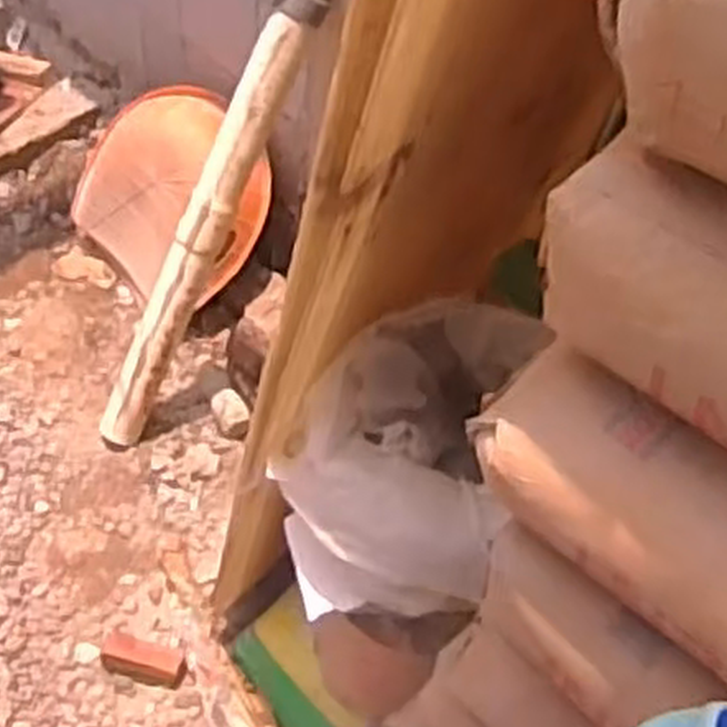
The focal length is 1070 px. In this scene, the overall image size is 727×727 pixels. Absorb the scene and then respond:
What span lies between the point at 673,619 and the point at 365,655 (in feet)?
2.29

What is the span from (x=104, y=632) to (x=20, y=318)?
2.608 ft

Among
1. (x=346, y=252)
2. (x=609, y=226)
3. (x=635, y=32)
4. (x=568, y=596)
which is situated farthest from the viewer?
(x=346, y=252)

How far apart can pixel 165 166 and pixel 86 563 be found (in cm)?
76.4

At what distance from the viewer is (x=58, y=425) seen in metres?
1.99

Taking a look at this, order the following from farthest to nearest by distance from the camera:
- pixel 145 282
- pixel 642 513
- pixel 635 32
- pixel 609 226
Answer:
pixel 145 282
pixel 642 513
pixel 609 226
pixel 635 32

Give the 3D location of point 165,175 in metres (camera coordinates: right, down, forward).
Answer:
(-0.379, -0.357, 2.037)

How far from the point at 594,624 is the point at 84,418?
56.36 inches

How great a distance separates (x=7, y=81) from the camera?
2.67 meters

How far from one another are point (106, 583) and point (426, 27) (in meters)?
1.33

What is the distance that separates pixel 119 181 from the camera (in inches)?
84.56

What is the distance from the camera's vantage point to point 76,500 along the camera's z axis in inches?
73.99

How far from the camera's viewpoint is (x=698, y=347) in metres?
0.58

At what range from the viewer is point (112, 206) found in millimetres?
2180

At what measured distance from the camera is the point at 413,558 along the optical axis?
1.05 metres

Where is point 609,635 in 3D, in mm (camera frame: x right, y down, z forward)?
(162, 182, 734)

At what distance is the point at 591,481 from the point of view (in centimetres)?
69.0

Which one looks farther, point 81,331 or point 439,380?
point 81,331

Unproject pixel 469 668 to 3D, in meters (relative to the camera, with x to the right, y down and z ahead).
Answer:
(0.090, 0.264, 0.932)

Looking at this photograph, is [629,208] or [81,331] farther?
[81,331]

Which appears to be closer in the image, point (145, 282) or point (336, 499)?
point (336, 499)

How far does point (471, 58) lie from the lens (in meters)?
0.83

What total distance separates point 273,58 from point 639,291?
1194mm
